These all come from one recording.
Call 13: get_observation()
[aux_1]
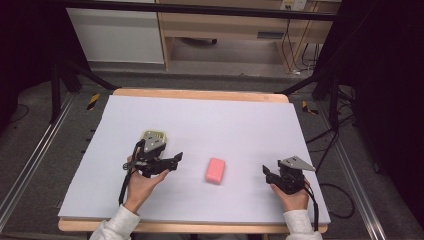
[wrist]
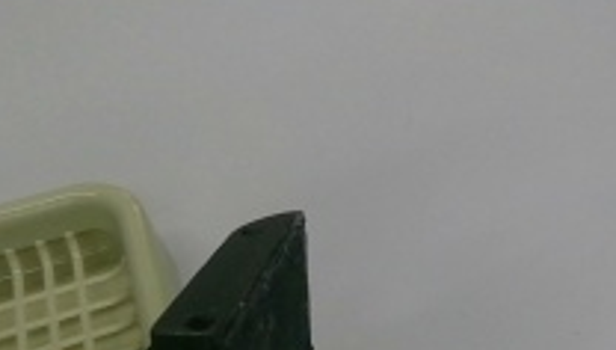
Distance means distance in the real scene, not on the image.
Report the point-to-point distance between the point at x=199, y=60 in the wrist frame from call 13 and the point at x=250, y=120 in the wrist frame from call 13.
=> approx 0.047 metres
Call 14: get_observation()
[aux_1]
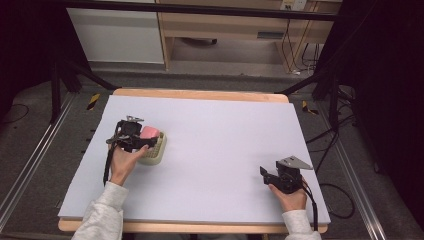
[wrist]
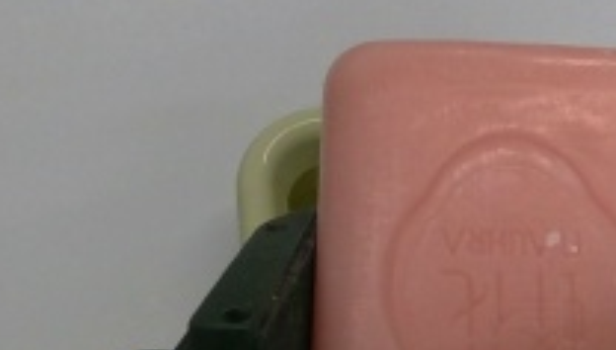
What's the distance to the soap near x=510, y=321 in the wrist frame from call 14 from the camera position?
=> Roughly 0.075 metres from the viewpoint.
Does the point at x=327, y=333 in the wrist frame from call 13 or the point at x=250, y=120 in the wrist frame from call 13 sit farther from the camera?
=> The point at x=250, y=120 in the wrist frame from call 13 is the more distant one.
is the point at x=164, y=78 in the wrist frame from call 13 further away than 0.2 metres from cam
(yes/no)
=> Yes
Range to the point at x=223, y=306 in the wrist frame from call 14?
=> Looks like 0.074 metres.
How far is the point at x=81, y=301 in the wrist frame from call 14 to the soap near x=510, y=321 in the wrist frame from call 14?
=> They're about 0.137 metres apart.
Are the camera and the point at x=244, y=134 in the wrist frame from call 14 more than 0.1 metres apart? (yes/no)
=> Yes
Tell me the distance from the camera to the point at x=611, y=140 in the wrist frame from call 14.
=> Its depth is about 0.080 metres.
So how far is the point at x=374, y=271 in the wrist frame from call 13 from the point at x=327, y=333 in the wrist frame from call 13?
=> About 0.029 metres, straight-line.
